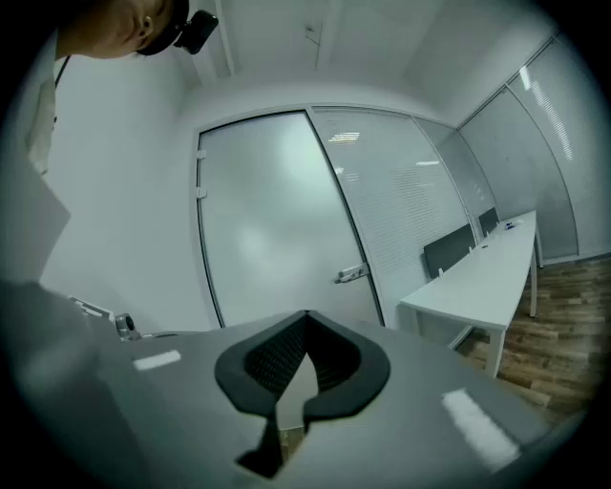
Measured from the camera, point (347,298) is 75.9 cm away.
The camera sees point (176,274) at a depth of 63.3 cm.
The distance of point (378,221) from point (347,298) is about 50.6 cm.
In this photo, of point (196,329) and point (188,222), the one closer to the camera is point (196,329).
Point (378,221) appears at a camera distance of 84.6 cm.
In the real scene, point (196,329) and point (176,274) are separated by 32.1 cm, point to point.
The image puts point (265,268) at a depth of 74.0 cm.
